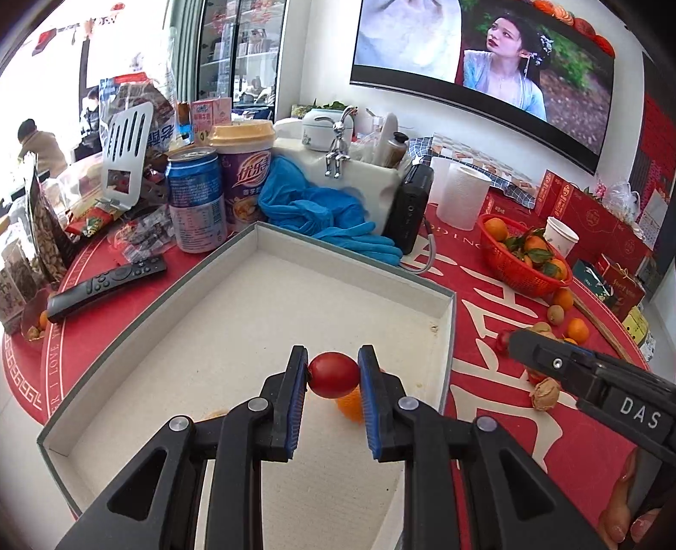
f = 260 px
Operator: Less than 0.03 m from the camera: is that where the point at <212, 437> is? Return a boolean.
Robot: False
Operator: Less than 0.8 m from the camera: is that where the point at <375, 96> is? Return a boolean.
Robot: False
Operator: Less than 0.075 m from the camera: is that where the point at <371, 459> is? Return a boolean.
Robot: False
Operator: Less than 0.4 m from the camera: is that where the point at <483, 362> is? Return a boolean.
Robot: True
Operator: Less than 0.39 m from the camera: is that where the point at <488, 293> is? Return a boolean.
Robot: True
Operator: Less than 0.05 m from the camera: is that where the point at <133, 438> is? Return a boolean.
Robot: False
